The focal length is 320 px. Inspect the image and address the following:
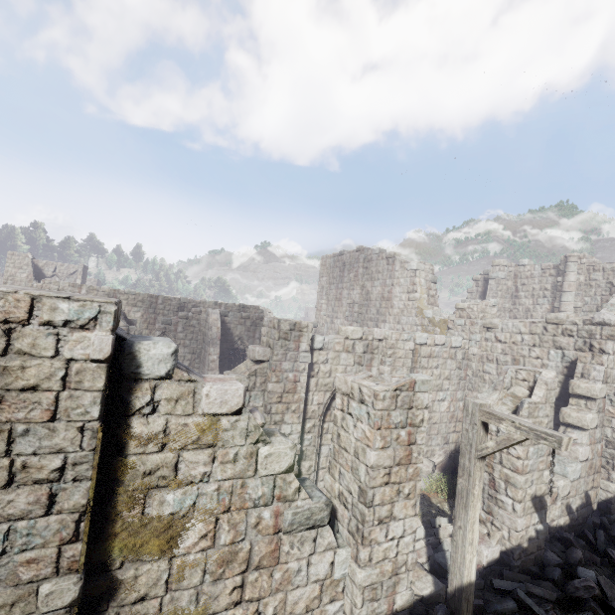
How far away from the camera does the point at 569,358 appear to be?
1172 centimetres

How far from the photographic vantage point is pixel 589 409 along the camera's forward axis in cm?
1028

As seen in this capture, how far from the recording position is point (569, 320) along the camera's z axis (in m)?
11.8

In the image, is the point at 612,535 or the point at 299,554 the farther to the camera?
the point at 612,535

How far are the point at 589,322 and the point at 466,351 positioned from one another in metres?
4.63

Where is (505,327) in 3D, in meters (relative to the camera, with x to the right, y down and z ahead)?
(8.65, 0.89, 13.93)

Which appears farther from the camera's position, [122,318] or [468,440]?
[122,318]

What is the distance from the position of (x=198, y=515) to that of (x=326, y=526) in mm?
2276

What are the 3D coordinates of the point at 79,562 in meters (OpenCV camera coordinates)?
(-2.53, 2.84, 3.55)

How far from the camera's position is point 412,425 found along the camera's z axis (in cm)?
593

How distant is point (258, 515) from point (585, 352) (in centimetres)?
1253

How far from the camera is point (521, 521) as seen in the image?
7.56m

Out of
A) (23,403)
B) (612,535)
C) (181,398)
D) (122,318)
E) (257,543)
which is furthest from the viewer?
(122,318)

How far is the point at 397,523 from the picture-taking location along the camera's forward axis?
5.80m

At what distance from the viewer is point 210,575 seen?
4.55m

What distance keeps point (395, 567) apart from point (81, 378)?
612 cm

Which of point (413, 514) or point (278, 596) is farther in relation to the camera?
point (413, 514)

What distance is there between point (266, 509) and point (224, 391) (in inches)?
80.0

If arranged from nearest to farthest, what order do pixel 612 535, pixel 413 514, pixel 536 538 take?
pixel 413 514, pixel 536 538, pixel 612 535

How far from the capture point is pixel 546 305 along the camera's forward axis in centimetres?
2098

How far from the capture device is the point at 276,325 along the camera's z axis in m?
10.0

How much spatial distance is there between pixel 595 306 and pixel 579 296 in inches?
36.6

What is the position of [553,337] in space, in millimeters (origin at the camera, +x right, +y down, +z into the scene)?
(9469, 1160, 12242)
